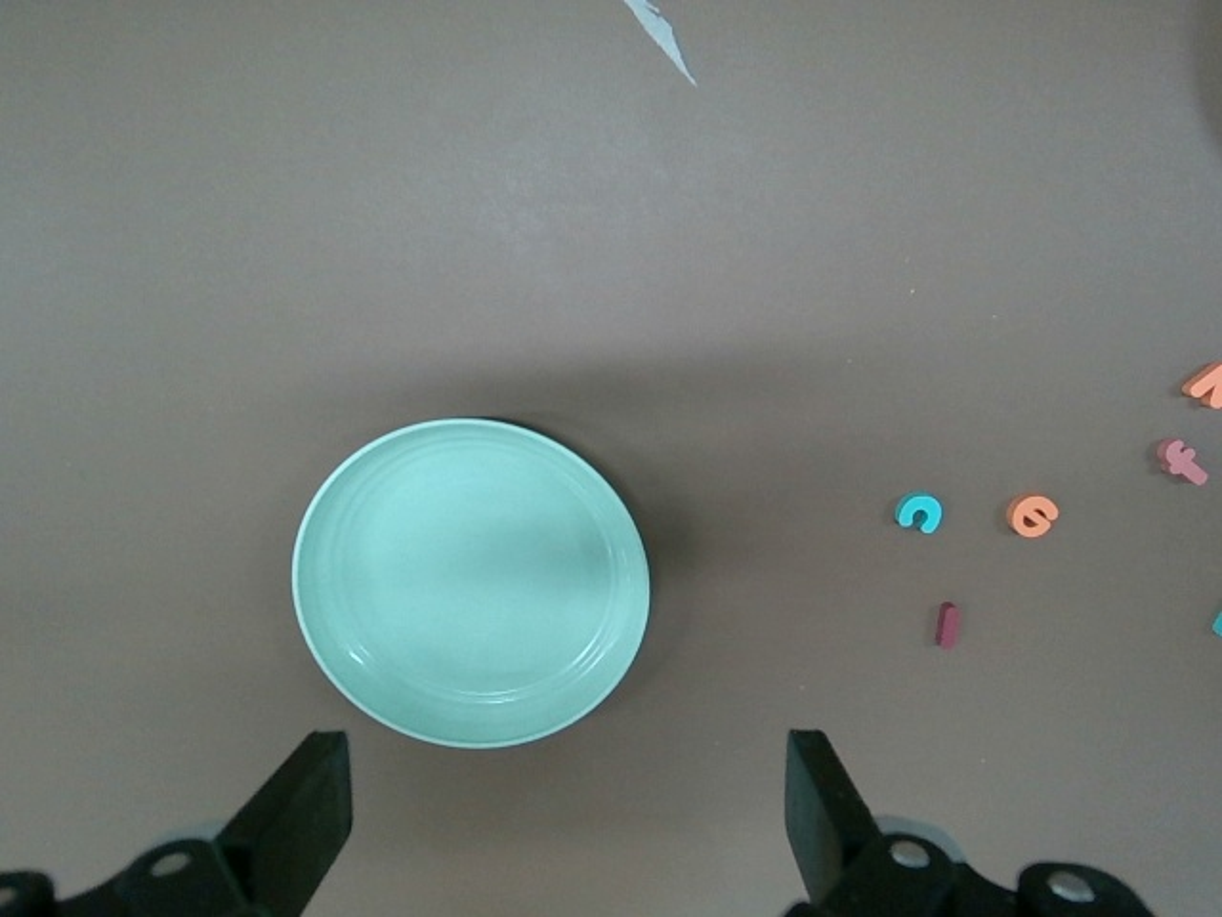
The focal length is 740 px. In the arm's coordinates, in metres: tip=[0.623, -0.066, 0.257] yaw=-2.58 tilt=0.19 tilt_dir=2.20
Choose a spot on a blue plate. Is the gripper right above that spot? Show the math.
Blue plate: at (472, 572)
Going straight down, the gripper lands at: (591, 448)
Error right in the picture ≈ -0.071 m
Error up in the picture ≈ -0.071 m
Picture right, in the arm's axes = (cos(yaw), sin(yaw)) = (cos(-2.58), sin(-2.58)) = (-0.846, -0.533)
Picture up, in the arm's axes = (-sin(yaw), cos(yaw)) = (0.533, -0.846)
Move = error right · picture right + error up · picture up = -0.071 · (-0.846, -0.533) + (-0.071) · (0.533, -0.846) = (0.022, 0.098) m
New position = tip + move = (0.623, -0.066) + (0.022, 0.098) = (0.645, 0.032) m
Distance to move = √(0.022² + 0.098²) = 0.100 m
Lined up (within 0.02 m)? 0.100 ≥ 0.02, so no
